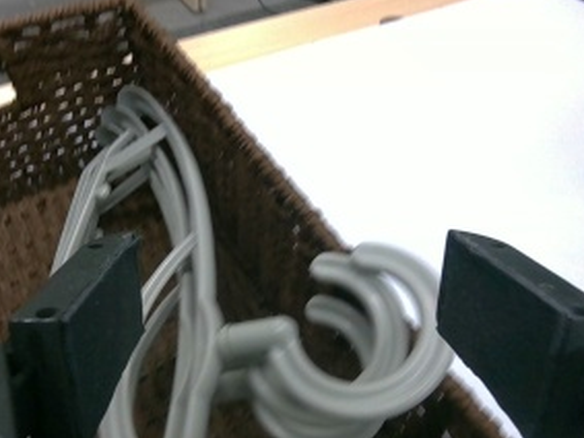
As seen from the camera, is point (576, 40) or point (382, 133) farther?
point (576, 40)

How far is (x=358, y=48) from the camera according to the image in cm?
50.2

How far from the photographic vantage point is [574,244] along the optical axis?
1.208 feet

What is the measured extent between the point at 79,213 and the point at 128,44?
0.125m

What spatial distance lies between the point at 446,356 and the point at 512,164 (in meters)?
0.308

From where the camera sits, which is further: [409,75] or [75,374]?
[409,75]

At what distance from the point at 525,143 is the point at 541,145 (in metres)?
0.016

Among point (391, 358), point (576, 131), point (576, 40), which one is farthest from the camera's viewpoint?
point (576, 40)

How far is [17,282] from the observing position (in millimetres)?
273

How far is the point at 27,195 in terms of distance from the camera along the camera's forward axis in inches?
12.30

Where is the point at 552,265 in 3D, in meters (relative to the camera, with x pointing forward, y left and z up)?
(0.353, -0.195, -0.035)

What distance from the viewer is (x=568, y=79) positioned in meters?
0.514

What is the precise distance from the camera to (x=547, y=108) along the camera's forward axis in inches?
18.79

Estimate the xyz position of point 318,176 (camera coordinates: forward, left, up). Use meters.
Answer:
(0.375, -0.021, 0.035)

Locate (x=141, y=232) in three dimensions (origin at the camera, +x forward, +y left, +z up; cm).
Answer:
(30.9, 10.7, -0.9)

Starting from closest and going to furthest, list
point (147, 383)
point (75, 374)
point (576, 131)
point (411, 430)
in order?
point (75, 374) < point (411, 430) < point (147, 383) < point (576, 131)

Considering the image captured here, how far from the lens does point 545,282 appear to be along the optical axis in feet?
0.259

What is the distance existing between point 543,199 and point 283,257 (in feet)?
0.890

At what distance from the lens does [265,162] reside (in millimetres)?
212

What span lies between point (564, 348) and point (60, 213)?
0.316 meters

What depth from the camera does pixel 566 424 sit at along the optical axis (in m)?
0.074

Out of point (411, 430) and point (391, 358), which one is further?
point (411, 430)

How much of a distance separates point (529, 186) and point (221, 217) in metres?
0.273
